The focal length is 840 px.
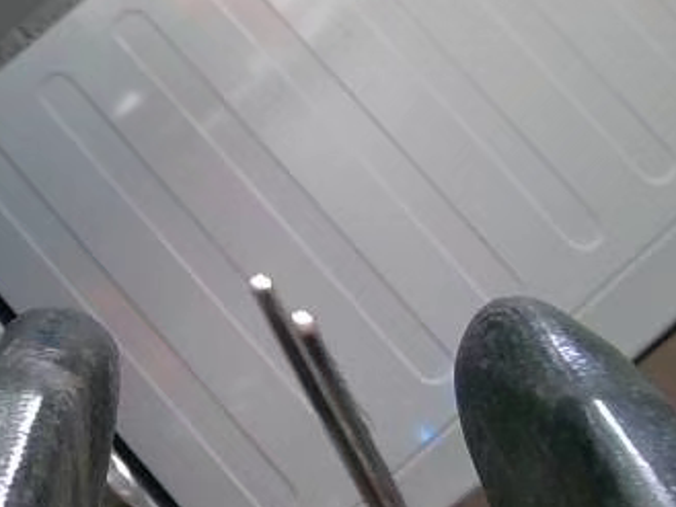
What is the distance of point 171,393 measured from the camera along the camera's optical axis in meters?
0.632

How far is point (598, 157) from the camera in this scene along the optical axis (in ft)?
2.193

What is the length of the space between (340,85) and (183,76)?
118 millimetres

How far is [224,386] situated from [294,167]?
178 mm

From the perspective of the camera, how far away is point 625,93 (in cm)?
67.5

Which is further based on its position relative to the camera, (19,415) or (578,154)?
(578,154)

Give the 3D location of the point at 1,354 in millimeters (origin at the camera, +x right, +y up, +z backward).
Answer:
(-34, -10, -80)

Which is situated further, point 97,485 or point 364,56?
point 364,56

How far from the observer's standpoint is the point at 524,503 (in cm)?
8.6

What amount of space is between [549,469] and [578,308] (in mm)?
601

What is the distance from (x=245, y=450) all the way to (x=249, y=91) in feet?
0.910

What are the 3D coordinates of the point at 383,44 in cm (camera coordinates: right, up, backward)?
(3.3, 15.8, -64.8)

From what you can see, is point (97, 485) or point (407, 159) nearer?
point (97, 485)

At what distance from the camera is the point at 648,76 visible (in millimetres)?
679

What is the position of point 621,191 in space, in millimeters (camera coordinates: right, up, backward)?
(214, 47, -670)

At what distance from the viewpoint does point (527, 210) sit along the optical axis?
65.7 cm

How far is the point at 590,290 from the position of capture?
0.660m

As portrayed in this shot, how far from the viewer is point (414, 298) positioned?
0.636 m

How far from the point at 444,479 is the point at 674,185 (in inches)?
11.26

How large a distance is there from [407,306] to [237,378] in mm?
143

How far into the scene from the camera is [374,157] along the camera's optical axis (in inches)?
25.25
